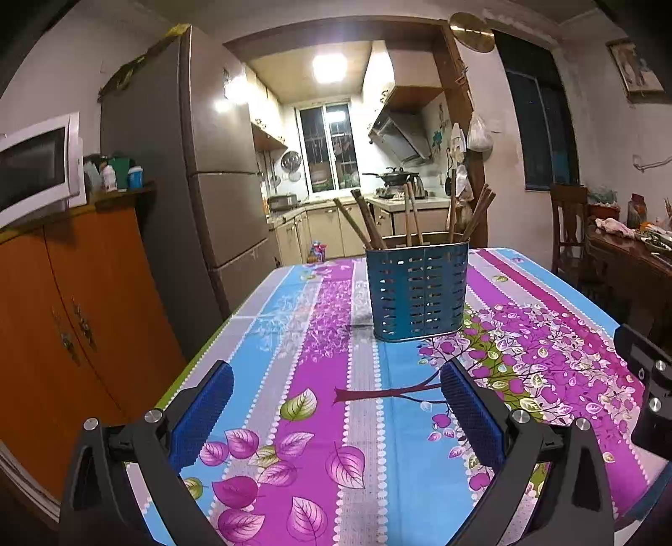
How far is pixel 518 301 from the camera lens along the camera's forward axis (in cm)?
40.8

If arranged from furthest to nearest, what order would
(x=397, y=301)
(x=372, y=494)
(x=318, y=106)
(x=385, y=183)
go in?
(x=318, y=106), (x=385, y=183), (x=397, y=301), (x=372, y=494)

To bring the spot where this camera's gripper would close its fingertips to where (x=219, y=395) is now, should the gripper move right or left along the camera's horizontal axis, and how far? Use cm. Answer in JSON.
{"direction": "left", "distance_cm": 4.9}

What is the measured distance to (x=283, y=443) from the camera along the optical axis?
0.762ft

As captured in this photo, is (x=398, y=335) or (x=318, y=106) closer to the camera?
(x=398, y=335)

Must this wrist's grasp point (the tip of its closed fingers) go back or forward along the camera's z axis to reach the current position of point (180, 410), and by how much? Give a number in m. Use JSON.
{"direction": "back", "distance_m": 0.060}

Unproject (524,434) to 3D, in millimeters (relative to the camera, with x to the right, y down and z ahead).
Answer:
(57, 45, 53)

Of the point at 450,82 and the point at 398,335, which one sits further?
the point at 450,82

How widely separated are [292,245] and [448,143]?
153.9 cm

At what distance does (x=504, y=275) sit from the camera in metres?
0.523

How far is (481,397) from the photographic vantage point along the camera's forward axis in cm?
7.8

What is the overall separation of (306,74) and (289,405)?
10.081 feet

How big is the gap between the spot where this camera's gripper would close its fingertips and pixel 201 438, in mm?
78

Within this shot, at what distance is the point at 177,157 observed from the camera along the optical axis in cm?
71.7

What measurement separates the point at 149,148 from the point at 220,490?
1095mm

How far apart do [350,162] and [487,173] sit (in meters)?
2.447

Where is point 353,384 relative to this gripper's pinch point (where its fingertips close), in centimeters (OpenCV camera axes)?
(2.3, 8.8, 17.5)

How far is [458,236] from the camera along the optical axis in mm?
355

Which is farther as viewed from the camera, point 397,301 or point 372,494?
point 397,301

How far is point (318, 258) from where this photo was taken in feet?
9.482

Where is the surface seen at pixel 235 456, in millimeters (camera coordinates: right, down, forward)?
(-105, 181, 216)

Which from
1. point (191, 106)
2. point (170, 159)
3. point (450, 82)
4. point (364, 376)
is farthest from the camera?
point (450, 82)

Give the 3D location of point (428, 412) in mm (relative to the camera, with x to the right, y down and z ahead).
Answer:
(101, 136, 244)

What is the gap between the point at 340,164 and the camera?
3384 millimetres

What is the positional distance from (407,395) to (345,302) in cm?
27.7

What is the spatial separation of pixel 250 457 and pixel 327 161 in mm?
3698

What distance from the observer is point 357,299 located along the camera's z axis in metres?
0.532
